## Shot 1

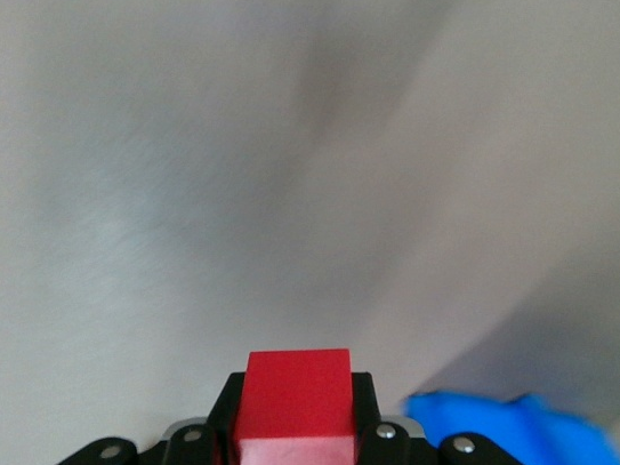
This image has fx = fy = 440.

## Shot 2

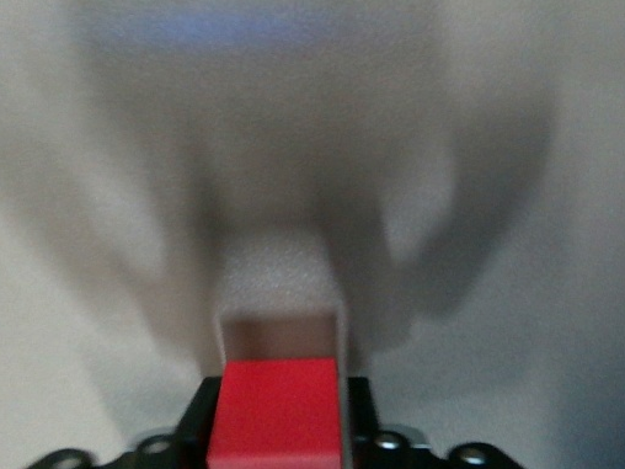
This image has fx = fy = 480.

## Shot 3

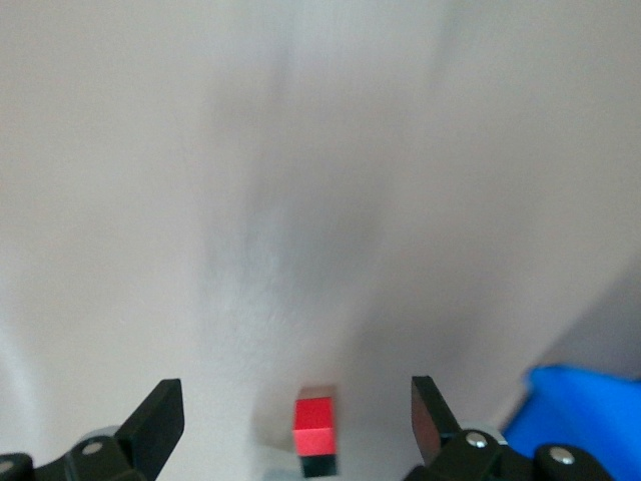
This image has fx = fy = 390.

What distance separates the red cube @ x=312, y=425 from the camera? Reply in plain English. Close to 0.360 meters.
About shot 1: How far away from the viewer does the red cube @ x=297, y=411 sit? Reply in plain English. Somewhere near 0.134 meters.
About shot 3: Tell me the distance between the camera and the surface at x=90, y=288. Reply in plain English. Roughly 0.318 meters.
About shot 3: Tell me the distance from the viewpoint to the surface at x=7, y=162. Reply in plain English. The camera is 0.271 meters from the surface at x=7, y=162.
